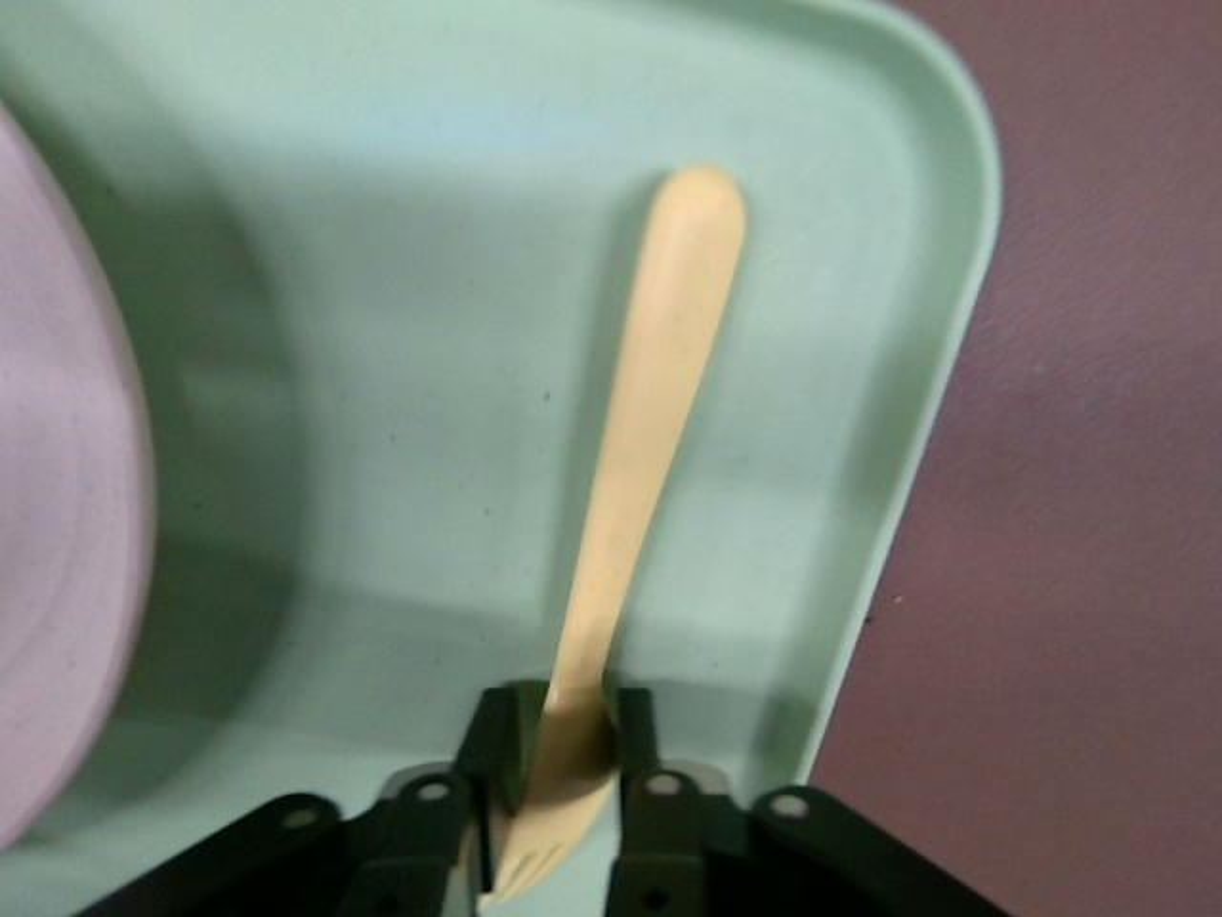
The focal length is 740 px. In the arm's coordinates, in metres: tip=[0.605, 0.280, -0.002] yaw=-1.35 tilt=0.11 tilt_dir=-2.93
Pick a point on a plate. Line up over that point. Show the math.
Plate: pixel (73, 430)
Spot straight below the gripper: (567, 730)
Error right in the picture ~ -0.093 m
Error up in the picture ~ 0.070 m
Picture right, in the arm's axes = (cos(yaw), sin(yaw)) = (cos(-1.35), sin(-1.35)) = (0.219, -0.976)
Picture up, in the arm's axes = (-sin(yaw), cos(yaw)) = (0.976, 0.219)
Move = error right * picture right + error up * picture up = -0.093 * (0.219, -0.976) + 0.070 * (0.976, 0.219) = (0.048, 0.106) m
Goal = tip + move = (0.605, 0.280) + (0.048, 0.106) = (0.653, 0.386) m
Distance to move = sqrt(0.048**2 + 0.106**2) = 0.116 m
Lined up before moving (within 0.02 m)? 0.116 >= 0.02, so no
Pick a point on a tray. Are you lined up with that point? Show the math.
Tray: pixel (363, 214)
Spot straight below the gripper: (567, 730)
Error right in the picture ~ -0.034 m
Error up in the picture ~ 0.109 m
Picture right, in the arm's axes = (cos(yaw), sin(yaw)) = (cos(-1.35), sin(-1.35)) = (0.219, -0.976)
Picture up, in the arm's axes = (-sin(yaw), cos(yaw)) = (0.976, 0.219)
Move = error right * picture right + error up * picture up = -0.034 * (0.219, -0.976) + 0.109 * (0.976, 0.219) = (0.099, 0.057) m
Goal = tip + move = (0.605, 0.280) + (0.099, 0.057) = (0.704, 0.337) m
Distance to move = sqrt(0.099**2 + 0.057**2) = 0.114 m
Lined up (within 0.02 m)? 0.114 >= 0.02, so no
